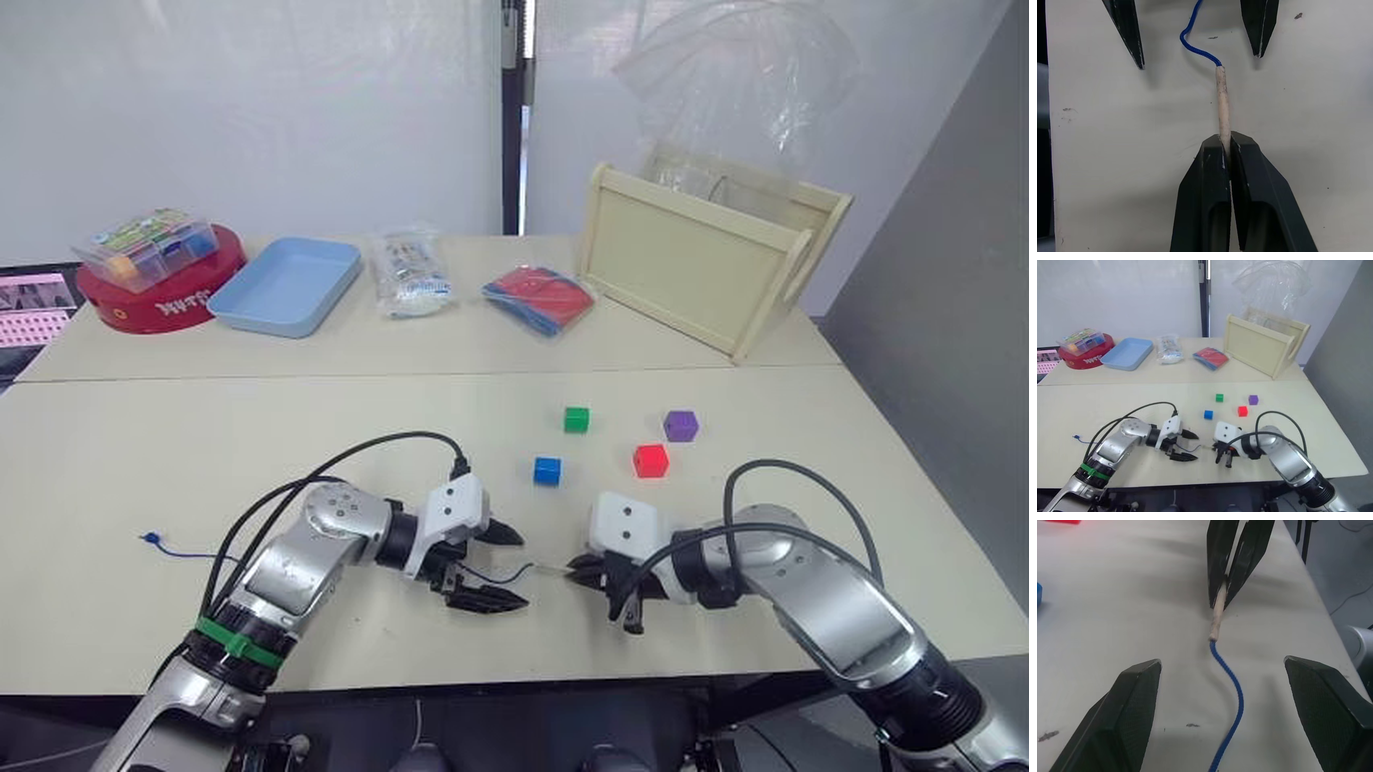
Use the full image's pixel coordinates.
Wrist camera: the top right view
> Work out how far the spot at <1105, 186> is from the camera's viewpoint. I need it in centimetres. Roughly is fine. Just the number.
10
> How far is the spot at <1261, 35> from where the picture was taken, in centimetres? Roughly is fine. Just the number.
12
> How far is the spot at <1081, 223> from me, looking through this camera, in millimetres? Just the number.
98
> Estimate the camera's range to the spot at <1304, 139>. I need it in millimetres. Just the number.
111
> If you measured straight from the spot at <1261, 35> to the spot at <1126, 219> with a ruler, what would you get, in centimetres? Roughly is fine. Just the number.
12
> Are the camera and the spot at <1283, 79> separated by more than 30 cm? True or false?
False.
